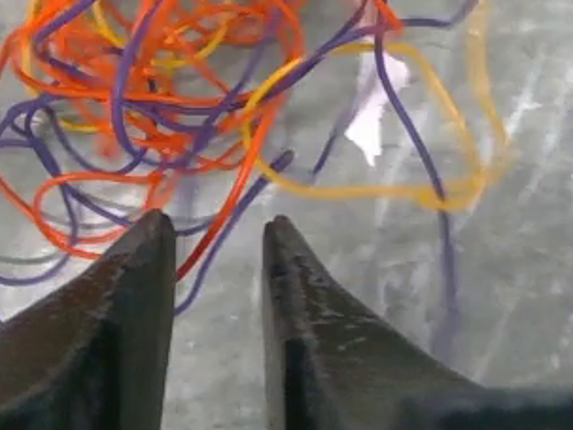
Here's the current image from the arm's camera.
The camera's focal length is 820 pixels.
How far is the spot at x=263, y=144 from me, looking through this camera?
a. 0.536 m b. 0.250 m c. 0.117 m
b.
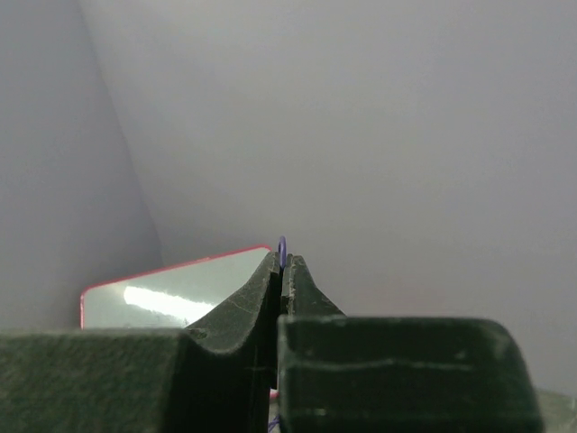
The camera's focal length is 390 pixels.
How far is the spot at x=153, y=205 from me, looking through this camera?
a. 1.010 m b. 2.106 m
a.
